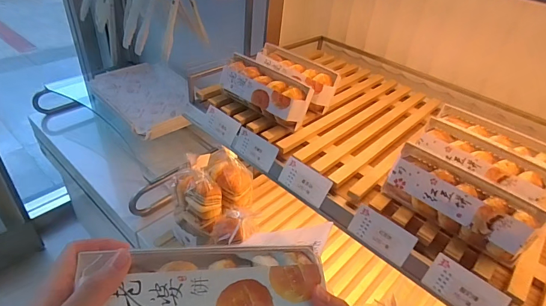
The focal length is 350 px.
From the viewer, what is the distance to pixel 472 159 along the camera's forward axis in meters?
0.520

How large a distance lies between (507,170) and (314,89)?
13.27 inches

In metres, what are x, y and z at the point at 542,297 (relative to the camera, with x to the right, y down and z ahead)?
(0.342, 0.183, 0.440)

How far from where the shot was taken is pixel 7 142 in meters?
2.131

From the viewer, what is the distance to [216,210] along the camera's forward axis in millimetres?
762

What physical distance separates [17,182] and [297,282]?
2.176 meters

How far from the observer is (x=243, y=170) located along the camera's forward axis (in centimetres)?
78.3

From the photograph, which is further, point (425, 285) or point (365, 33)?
point (365, 33)

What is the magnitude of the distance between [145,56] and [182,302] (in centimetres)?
129.6

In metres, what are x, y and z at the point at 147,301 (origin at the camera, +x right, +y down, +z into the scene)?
(-0.083, 0.098, 0.229)

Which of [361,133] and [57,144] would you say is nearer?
[361,133]

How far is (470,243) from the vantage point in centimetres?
45.6

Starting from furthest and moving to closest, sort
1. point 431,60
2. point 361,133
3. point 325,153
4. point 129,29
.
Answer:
point 129,29
point 431,60
point 361,133
point 325,153

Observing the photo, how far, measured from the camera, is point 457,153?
20.86 inches

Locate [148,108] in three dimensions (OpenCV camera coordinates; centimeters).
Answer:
(-40.3, -14.3, 112.5)

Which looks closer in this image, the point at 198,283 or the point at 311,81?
the point at 198,283

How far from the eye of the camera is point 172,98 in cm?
118.9

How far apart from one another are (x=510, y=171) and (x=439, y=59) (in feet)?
1.334

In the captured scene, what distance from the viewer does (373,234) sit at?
505mm

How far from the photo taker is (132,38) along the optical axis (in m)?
0.929

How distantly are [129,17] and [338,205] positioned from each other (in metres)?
0.780

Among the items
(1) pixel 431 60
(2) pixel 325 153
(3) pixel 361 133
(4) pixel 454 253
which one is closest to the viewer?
(4) pixel 454 253
